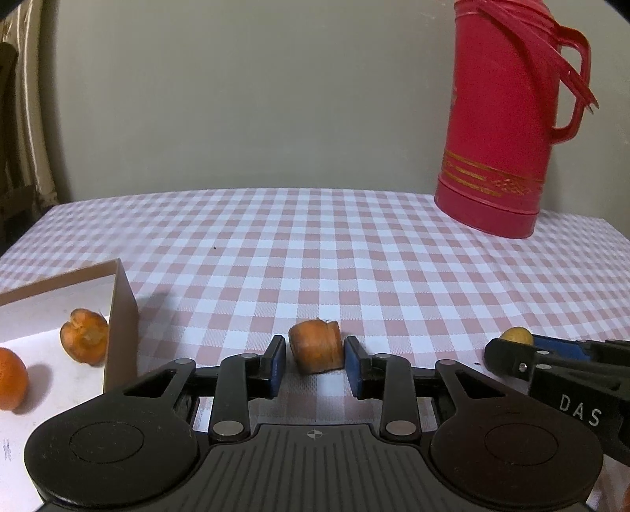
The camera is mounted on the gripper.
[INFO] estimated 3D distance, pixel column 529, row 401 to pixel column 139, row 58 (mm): 557
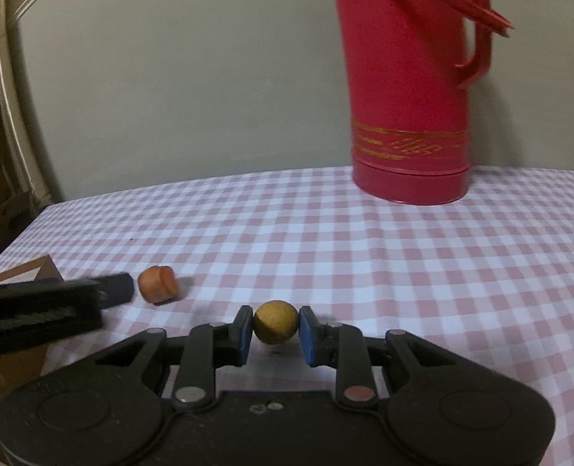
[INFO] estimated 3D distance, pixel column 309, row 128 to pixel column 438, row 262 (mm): 279
